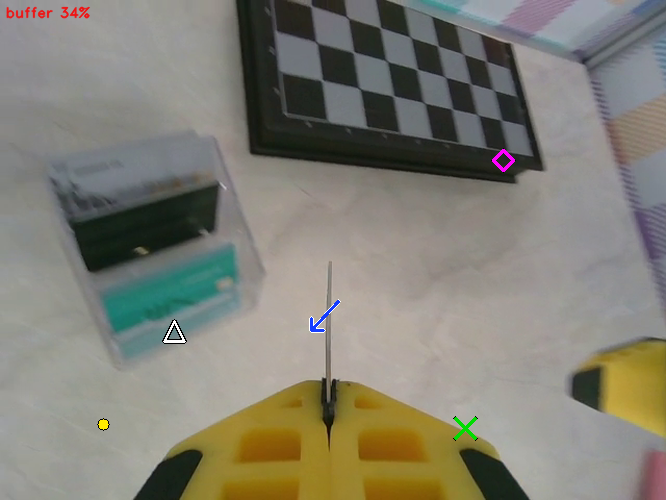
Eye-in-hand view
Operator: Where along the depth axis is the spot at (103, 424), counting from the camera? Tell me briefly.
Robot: About 25.5 centimetres from the camera.
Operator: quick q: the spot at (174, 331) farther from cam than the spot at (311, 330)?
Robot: No
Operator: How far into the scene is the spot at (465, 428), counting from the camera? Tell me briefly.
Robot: Somewhere near 38.8 centimetres.
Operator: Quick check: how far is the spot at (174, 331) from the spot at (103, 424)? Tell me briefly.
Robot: Roughly 7.0 centimetres.
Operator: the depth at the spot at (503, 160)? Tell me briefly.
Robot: Maybe 45.7 centimetres.
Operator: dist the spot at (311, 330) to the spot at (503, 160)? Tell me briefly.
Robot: Roughly 29.3 centimetres.
